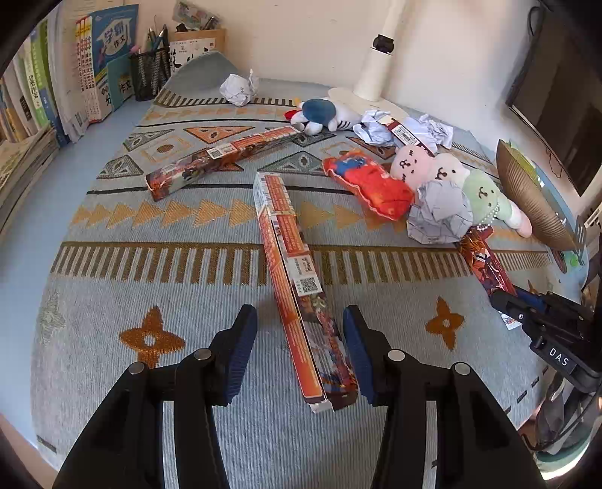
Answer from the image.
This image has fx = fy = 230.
Give me the depth of the red pen box at 485,260. Measure in mm. Tell me briefly. Somewhere near 163 mm.
What's the depth of the spot at pixel 242,197 in this frame? Measure in mm. Tell me briefly. Around 176 mm.
If I'm looking through this camera, how far away is the long orange box at 286,240? Measure in mm. Answer in a sentence. I'd estimate 137 mm.
